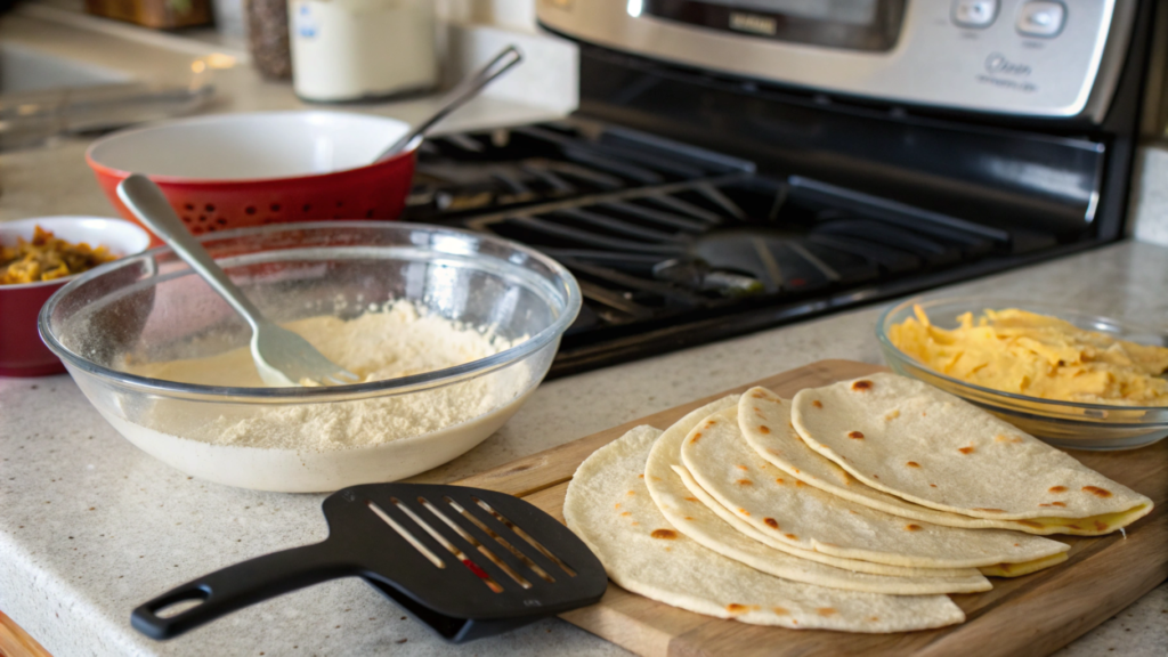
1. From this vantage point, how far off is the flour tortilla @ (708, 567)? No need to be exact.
Roughly 663 mm.
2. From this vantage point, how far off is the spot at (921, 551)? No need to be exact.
Roughly 666 mm.
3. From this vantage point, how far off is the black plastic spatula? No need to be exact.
Roughly 649 mm.
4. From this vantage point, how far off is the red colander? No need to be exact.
Roughly 1146 mm.
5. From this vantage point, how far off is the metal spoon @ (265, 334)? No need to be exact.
Roughly 837 mm.
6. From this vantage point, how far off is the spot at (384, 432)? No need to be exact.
Roughly 730 mm.
